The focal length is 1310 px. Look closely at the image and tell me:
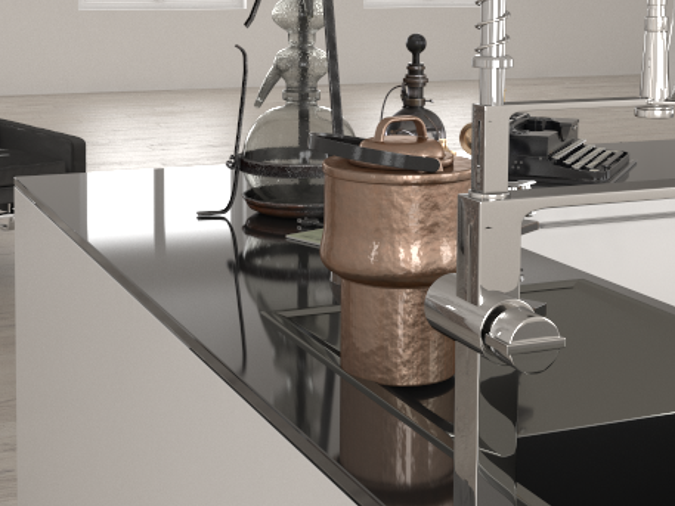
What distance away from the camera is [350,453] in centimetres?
123

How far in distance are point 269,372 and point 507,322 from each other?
20.0 inches

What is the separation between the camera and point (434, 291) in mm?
1092

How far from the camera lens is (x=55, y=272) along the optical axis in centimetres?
234

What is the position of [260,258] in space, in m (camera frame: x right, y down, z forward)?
(-0.12, 0.01, 1.99)

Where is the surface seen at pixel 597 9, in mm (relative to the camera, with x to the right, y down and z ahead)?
(3062, -2848, 15176)

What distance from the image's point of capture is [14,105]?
11760mm

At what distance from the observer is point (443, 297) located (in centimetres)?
108

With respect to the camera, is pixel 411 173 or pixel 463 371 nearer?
pixel 463 371

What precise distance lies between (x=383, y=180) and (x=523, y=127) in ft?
5.44

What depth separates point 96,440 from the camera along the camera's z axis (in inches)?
82.9

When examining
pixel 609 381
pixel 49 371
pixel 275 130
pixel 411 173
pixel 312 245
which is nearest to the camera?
pixel 411 173

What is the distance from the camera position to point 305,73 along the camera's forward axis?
2.25m

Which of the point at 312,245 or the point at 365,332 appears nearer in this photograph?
the point at 365,332

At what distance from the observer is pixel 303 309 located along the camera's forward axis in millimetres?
1697

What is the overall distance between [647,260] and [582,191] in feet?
5.42

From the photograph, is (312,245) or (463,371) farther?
(312,245)

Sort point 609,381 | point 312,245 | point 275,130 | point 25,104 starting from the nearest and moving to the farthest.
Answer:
point 609,381, point 312,245, point 275,130, point 25,104

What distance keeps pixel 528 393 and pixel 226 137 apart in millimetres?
8471

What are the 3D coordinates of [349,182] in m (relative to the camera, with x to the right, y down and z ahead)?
(0.01, -0.07, 1.37)

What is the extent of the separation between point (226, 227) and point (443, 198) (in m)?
0.89

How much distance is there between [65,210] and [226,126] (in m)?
8.17

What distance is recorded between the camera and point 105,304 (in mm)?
1997
